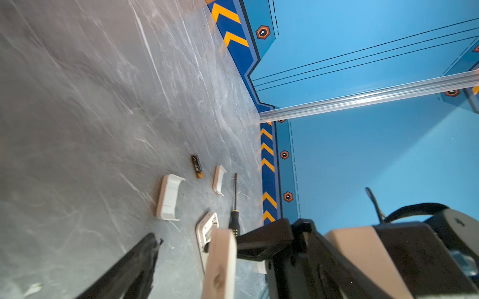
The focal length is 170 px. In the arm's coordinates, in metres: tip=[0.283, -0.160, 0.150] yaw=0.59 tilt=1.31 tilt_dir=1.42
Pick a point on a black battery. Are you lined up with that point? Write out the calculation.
Black battery: at (197, 166)
Where the gripper would land, going straight down: (231, 243)
Gap right in the picture ≈ 0.151 m (measured in the arm's xy plane; from this camera angle, the point appears left of the landing spot)
Gap up in the picture ≈ 0.083 m
Picture right, in the arm's axes = (cos(yaw), sin(yaw)) = (cos(0.59), sin(0.59)) = (0.831, 0.556)
Picture up, in the arm's axes = (-sin(yaw), cos(yaw)) = (-0.556, 0.831)
Move = gap right * picture right + gap up * picture up = 0.151 * (0.831, 0.556) + 0.083 * (-0.556, 0.831) = (0.079, 0.153) m
New position = tip + move = (0.283, -0.160) + (0.079, 0.153) = (0.362, -0.007) m
Distance to move = sqrt(0.079^2 + 0.153^2) = 0.172 m
Lined up (within 0.02 m)? 0.172 >= 0.02, so no
